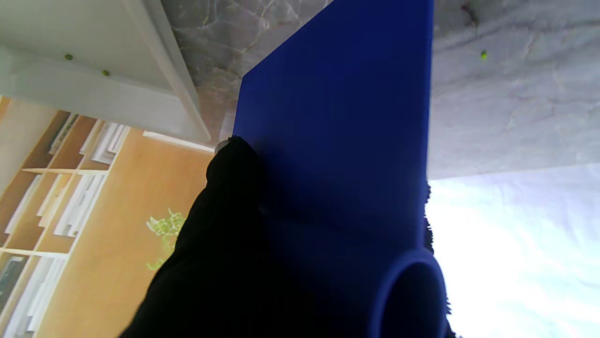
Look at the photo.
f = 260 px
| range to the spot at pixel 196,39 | 17.2 cm |
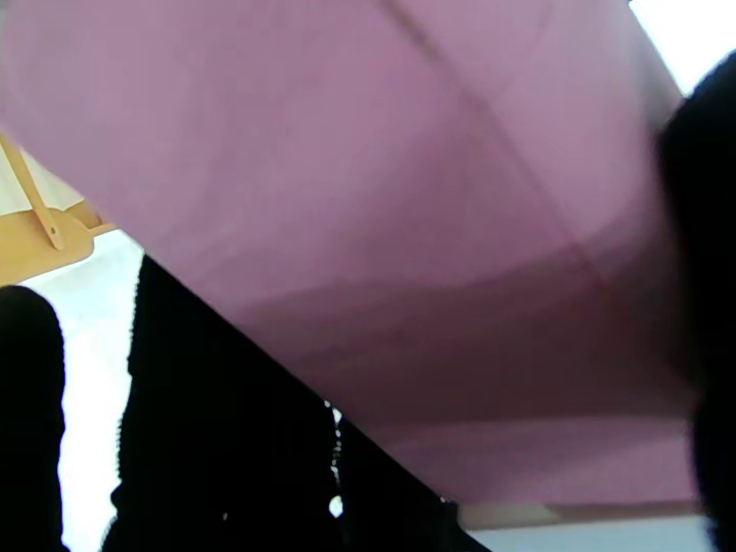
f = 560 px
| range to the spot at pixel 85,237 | 43.6 cm |
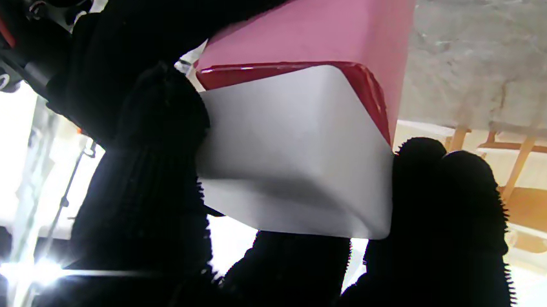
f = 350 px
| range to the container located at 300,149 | 8.9 cm |
